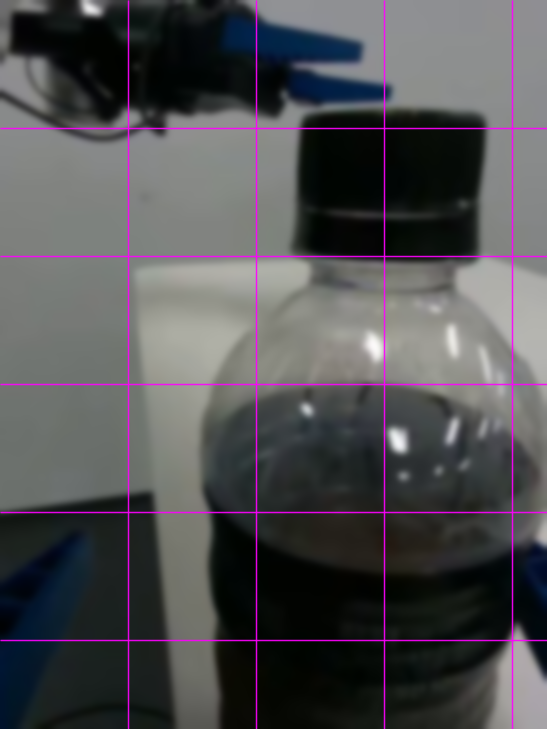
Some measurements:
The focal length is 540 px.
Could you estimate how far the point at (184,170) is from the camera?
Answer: 1.25 m
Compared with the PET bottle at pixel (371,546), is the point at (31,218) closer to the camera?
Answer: no
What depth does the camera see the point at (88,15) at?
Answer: 0.46 m
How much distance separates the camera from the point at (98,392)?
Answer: 1.41 m
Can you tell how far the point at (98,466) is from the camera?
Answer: 1.50 m
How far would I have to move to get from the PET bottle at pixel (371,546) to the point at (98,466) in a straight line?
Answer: 1.53 m
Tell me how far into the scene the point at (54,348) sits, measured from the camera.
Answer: 1.34 m
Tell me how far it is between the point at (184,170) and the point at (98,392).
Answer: 0.60 m
